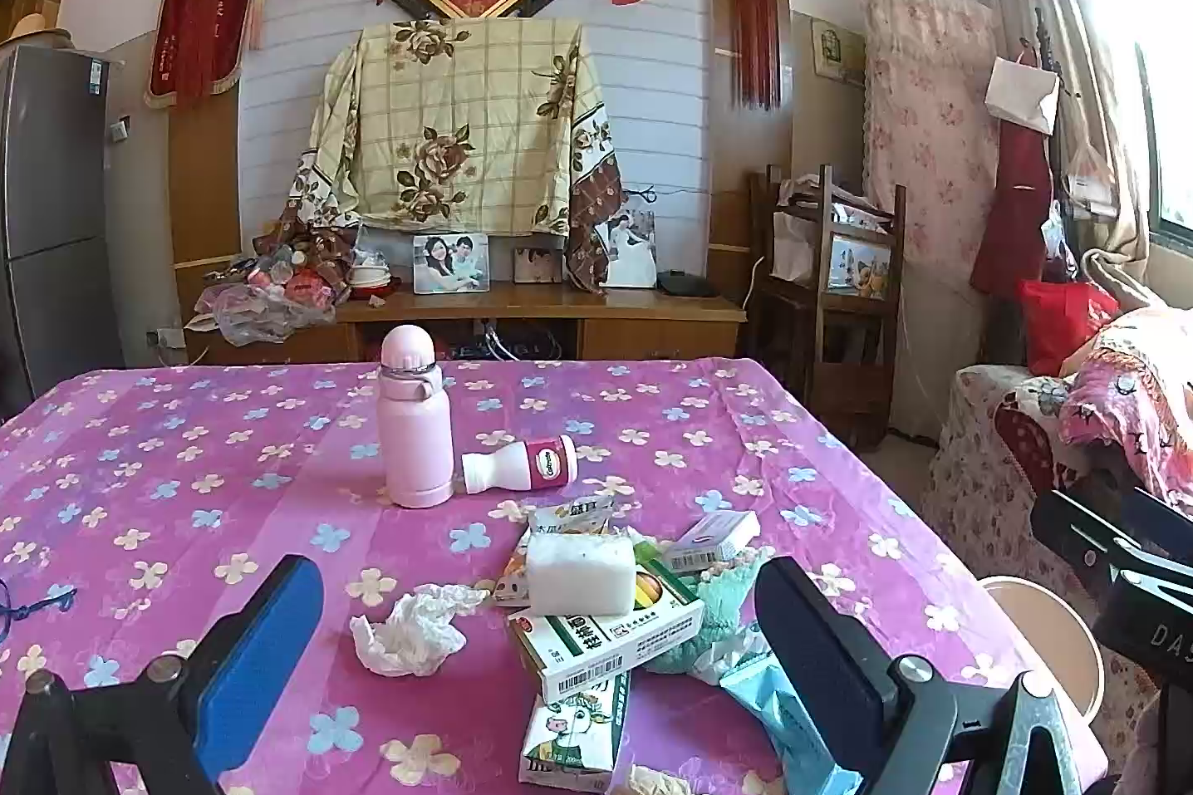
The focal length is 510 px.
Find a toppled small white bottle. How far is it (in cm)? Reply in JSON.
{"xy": [524, 468], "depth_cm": 49.0}
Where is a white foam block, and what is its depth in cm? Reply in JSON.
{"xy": [580, 573], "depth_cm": 25.8}
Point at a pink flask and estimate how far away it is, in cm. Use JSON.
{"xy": [414, 418], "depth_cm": 44.1}
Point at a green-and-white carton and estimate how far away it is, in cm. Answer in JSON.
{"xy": [611, 646], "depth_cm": 24.8}
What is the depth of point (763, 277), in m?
1.700
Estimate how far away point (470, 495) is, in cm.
50.2
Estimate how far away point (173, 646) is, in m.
0.286
